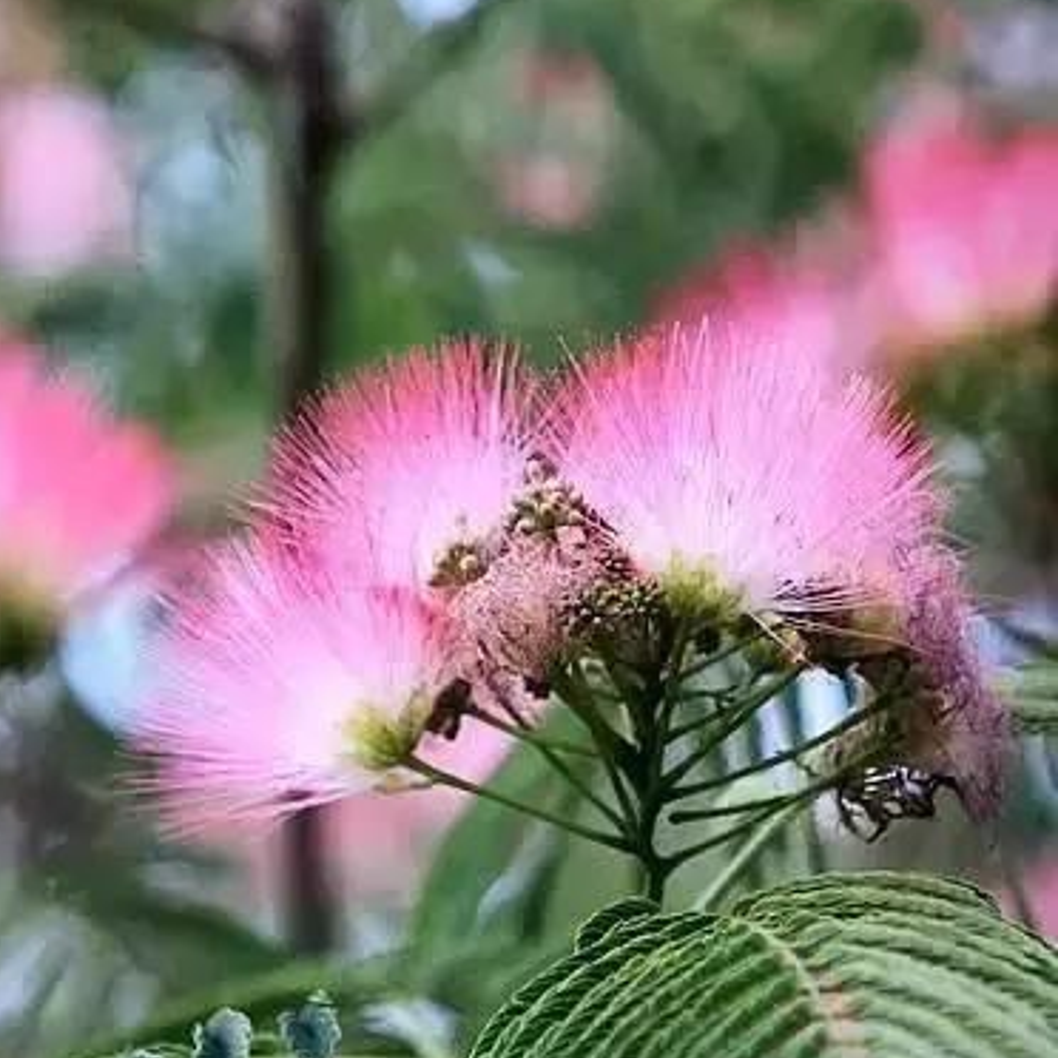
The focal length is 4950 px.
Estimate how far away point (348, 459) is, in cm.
58.0
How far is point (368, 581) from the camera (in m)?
0.577
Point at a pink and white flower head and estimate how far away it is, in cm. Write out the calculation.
Position in the image: (743, 470)
Edge pixels: (558, 399), (925, 541)
Span in pixels = √((925 - 558)² + (541 - 399)²) = 394 px
True span ≈ 4.4 cm
Distance from the camera = focal length × true span / span in pixels = 4950 × 4.4 / 394 = 55.3 cm
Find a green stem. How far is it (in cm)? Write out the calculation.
Position in the image: (797, 749)
Edge pixels: (684, 797), (897, 698)
Span in pixels = √((897 - 684)² + (797 - 698)²) = 235 px
True span ≈ 2.7 cm
Distance from the camera = focal length × true span / span in pixels = 4950 × 2.7 / 235 = 56.9 cm
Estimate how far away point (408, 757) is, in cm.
57.7
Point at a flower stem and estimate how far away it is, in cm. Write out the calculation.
Position in the image: (516, 806)
Edge pixels: (408, 763), (627, 848)
Span in pixels = √((627 - 408)² + (848 - 763)²) = 235 px
True span ≈ 2.7 cm
Distance from the camera = focal length × true span / span in pixels = 4950 × 2.7 / 235 = 56.9 cm
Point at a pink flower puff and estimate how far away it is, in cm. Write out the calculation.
Position in the image: (550, 561)
Edge pixels: (149, 647), (925, 476)
Span in pixels = √((925 - 149)² + (647 - 476)²) = 795 px
True span ≈ 9.1 cm
Distance from the camera = focal length × true span / span in pixels = 4950 × 9.1 / 795 = 56.7 cm
